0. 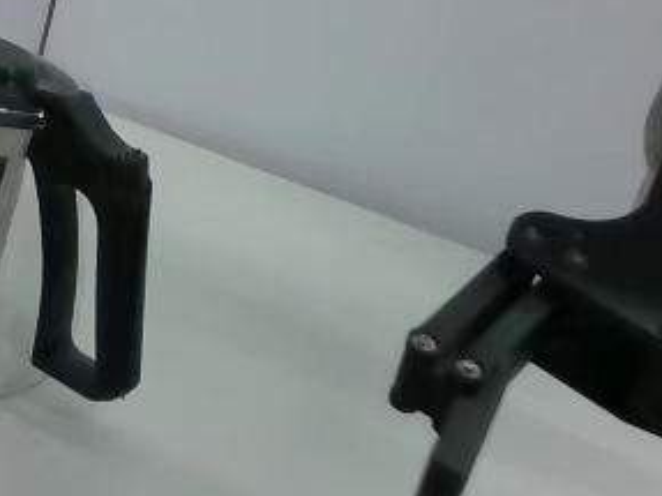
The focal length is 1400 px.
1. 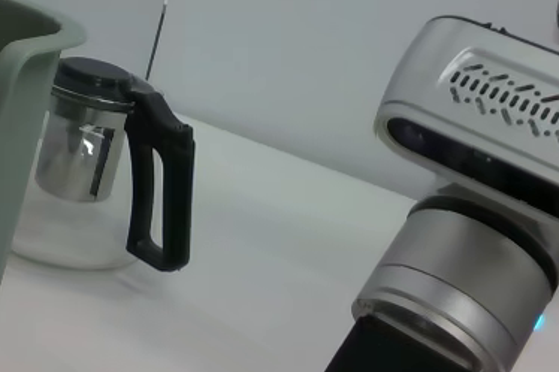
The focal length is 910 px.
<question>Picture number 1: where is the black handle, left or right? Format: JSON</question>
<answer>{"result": "left"}</answer>
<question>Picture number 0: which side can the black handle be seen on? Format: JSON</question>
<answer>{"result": "left"}</answer>
